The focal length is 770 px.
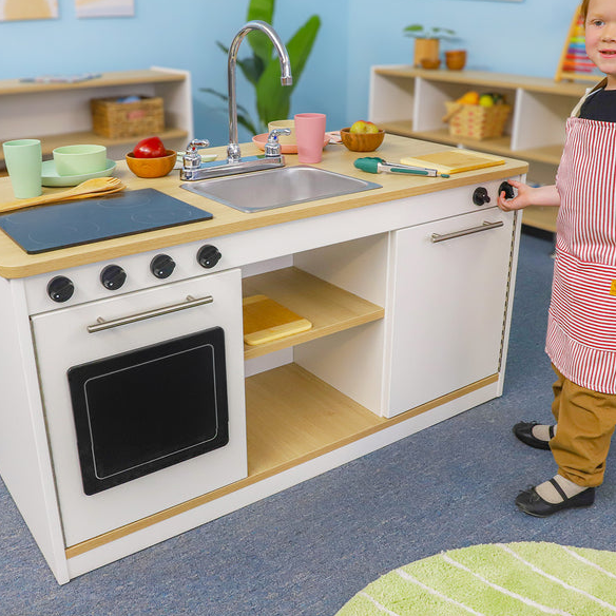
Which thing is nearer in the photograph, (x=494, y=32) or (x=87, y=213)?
(x=87, y=213)

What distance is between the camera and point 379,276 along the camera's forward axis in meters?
2.04

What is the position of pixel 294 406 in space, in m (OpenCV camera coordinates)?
(-0.04, 0.28, 2.24)

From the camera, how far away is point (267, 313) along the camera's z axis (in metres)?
2.01

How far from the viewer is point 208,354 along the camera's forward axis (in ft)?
5.53

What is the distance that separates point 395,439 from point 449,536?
418 millimetres

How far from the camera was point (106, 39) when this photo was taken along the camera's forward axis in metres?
4.18

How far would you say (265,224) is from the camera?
5.50 feet

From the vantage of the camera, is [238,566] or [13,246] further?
[238,566]

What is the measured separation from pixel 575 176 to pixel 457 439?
2.88 feet

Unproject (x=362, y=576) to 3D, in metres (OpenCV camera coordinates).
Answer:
(0.12, 0.60, 1.74)

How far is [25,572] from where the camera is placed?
1.76m

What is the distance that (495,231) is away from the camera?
2.17 meters

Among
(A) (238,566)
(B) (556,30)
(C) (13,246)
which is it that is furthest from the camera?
(B) (556,30)

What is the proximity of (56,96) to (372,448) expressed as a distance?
9.14 feet

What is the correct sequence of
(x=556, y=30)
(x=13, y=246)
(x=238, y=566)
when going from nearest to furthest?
(x=13, y=246) → (x=238, y=566) → (x=556, y=30)

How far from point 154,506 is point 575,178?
1.22 meters

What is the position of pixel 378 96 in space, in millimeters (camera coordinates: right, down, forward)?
(420, -1265, 4553)

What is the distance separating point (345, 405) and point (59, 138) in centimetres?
249

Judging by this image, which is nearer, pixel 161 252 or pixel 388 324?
pixel 161 252

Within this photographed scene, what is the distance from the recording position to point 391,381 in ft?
6.98

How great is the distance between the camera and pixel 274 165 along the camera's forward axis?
2035mm

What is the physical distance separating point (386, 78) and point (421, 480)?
10.2ft
